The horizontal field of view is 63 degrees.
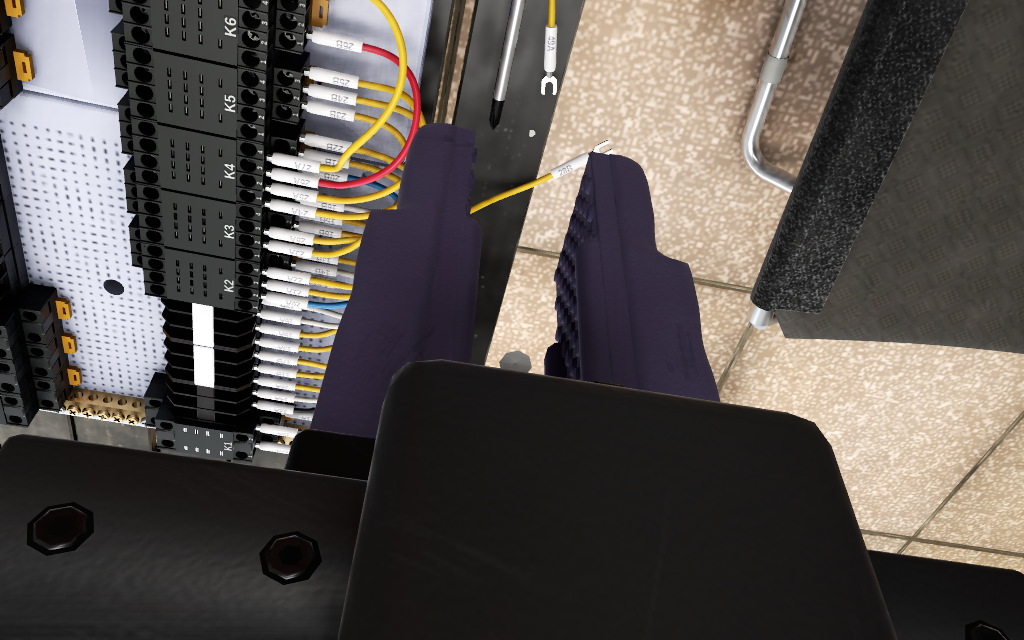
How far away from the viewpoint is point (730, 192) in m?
0.880

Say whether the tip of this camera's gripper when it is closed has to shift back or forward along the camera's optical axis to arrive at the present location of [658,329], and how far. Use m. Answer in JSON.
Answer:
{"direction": "back", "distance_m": 0.043}

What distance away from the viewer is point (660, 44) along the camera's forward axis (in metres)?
0.778

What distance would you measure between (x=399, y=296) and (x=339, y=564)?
0.047m

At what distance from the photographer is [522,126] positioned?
340 millimetres

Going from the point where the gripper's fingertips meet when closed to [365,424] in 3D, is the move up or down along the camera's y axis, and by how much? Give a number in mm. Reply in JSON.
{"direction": "down", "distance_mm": 33}

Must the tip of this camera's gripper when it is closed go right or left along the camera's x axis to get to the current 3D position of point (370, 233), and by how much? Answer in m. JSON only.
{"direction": "left", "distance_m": 0.021}

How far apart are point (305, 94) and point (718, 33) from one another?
0.561 m

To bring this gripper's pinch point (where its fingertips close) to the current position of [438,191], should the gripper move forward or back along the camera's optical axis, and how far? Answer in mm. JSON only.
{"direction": "back", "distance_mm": 28}

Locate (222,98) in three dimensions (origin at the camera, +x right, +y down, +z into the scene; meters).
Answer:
(-0.097, -0.075, 0.283)

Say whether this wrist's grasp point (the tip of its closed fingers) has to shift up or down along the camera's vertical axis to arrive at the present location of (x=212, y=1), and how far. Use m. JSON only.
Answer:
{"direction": "up", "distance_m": 0.078}

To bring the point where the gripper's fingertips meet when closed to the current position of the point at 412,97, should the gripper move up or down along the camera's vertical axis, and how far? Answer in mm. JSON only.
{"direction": "up", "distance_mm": 61}

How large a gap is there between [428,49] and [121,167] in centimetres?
13.2

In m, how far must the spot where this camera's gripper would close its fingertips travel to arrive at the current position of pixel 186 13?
0.167

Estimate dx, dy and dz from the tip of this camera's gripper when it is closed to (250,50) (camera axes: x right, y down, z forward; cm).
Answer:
(-8.6, -6.6, 11.5)

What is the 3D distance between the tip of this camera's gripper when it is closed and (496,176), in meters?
0.203

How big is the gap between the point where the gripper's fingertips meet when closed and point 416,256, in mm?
46

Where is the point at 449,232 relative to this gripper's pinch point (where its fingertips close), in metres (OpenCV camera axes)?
(-0.010, 0.009, -0.035)

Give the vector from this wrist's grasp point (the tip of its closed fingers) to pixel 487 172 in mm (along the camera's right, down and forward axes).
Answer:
(-12, -41, 198)

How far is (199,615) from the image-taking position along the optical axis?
63 mm
